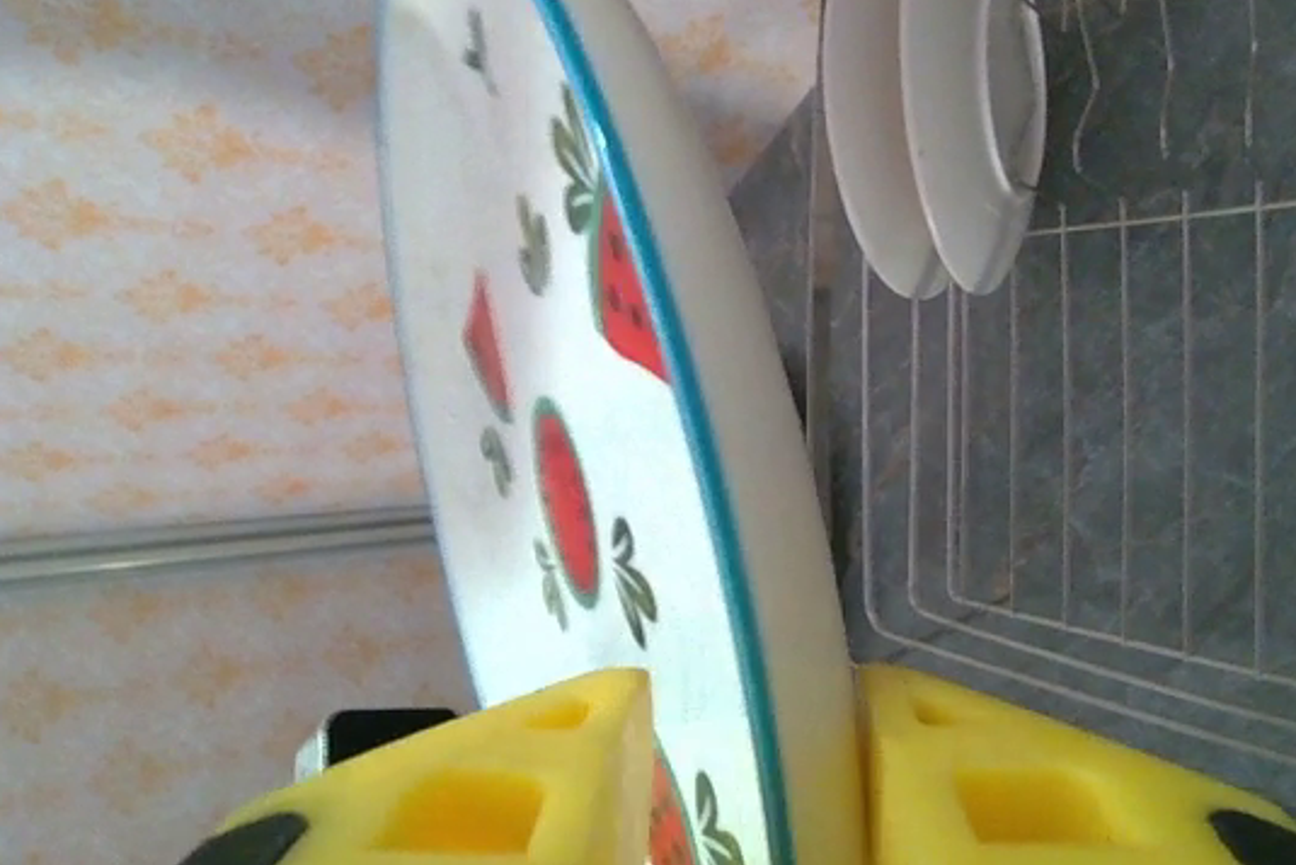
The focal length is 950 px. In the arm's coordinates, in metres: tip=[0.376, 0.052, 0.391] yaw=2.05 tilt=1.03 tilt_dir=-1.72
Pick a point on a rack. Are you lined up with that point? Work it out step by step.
Rack: pixel (1171, 493)
Going straight down, the gripper lands: right of the picture
Gap right in the picture ≈ -0.161 m
Gap up in the picture ≈ -0.004 m
Picture right, in the arm's axes = (cos(yaw), sin(yaw)) = (cos(2.05), sin(2.05)) = (-0.461, 0.887)
Picture up, in the arm's axes = (-sin(yaw), cos(yaw)) = (-0.887, -0.461)
Move = gap right × picture right + gap up × picture up = -0.161 × (-0.461, 0.887) + (-0.004) × (-0.887, -0.461) = (0.078, -0.141) m
Target = tip + move = (0.376, 0.052) + (0.078, -0.141) = (0.454, -0.089) m
Distance to move = √(0.078² + (-0.141)²) = 0.161 m
Lined up (within 0.02 m)? 0.161 ≥ 0.02, so no
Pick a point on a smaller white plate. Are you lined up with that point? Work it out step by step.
Smaller white plate: pixel (861, 71)
Going straight down, the gripper lands: right of the picture
Gap right in the picture ≈ -0.187 m
Gap up in the picture ≈ 0.166 m
Picture right, in the arm's axes = (cos(yaw), sin(yaw)) = (cos(2.05), sin(2.05)) = (-0.461, 0.887)
Picture up, in the arm's axes = (-sin(yaw), cos(yaw)) = (-0.887, -0.461)
Move = gap right × picture right + gap up × picture up = -0.187 × (-0.461, 0.887) + 0.166 × (-0.887, -0.461) = (-0.061, -0.242) m
Target = tip + move = (0.376, 0.052) + (-0.061, -0.242) = (0.315, -0.190) m
Distance to move = √((-0.061)² + (-0.242)²) = 0.250 m
Lined up (within 0.02 m)? 0.250 ≥ 0.02, so no
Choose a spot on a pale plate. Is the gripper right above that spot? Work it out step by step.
Pale plate: pixel (972, 56)
Going straight down, the gripper lands: right of the picture
Gap right in the picture ≈ -0.157 m
Gap up in the picture ≈ 0.170 m
Picture right, in the arm's axes = (cos(yaw), sin(yaw)) = (cos(2.05), sin(2.05)) = (-0.461, 0.887)
Picture up, in the arm's axes = (-sin(yaw), cos(yaw)) = (-0.887, -0.461)
Move = gap right × picture right + gap up × picture up = -0.157 × (-0.461, 0.887) + 0.170 × (-0.887, -0.461) = (-0.078, -0.218) m
Target = tip + move = (0.376, 0.052) + (-0.078, -0.218) = (0.298, -0.166) m
Distance to move = √((-0.078)² + (-0.218)²) = 0.232 m
Lined up (within 0.02 m)? 0.232 ≥ 0.02, so no
